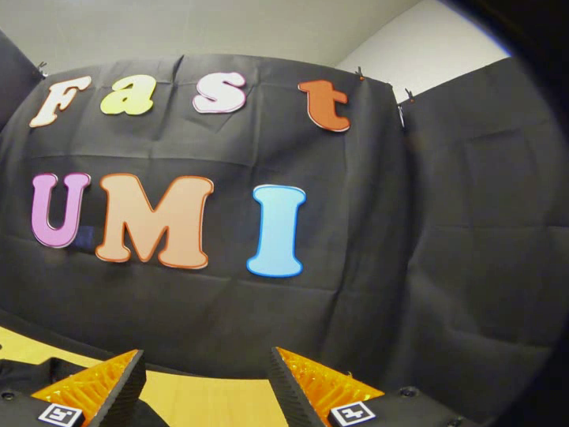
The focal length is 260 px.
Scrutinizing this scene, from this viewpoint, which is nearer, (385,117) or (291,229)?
(291,229)

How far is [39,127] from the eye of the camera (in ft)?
2.25

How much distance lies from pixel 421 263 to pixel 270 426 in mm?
709

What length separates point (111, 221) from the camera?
2.185ft

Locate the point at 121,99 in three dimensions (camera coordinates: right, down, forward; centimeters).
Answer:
(-57.1, -54.4, 78.6)

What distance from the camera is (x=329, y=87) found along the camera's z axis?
0.96 m

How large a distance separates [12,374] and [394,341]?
3.631ft

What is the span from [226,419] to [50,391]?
0.47 m

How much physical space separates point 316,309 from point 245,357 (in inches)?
10.39

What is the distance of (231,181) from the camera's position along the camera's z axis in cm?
76.3

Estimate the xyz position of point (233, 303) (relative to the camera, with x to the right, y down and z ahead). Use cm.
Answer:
(-13.5, 28.3, 67.8)

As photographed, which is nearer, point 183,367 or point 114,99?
point 183,367

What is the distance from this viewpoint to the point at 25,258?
558mm

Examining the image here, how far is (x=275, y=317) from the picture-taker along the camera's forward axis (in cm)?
68.6

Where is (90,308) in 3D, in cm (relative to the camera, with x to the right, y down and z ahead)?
(-58.9, 32.2, 58.8)

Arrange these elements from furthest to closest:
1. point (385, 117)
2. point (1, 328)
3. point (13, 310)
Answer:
point (385, 117) > point (13, 310) > point (1, 328)

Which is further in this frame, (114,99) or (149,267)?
(114,99)

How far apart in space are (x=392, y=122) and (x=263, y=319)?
38.73 inches

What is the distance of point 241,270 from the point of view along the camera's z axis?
70.6 cm

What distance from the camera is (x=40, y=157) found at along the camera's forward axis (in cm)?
65.7

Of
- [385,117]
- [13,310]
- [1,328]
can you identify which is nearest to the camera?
[1,328]

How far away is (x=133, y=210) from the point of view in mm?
686

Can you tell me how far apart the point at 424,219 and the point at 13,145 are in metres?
1.71
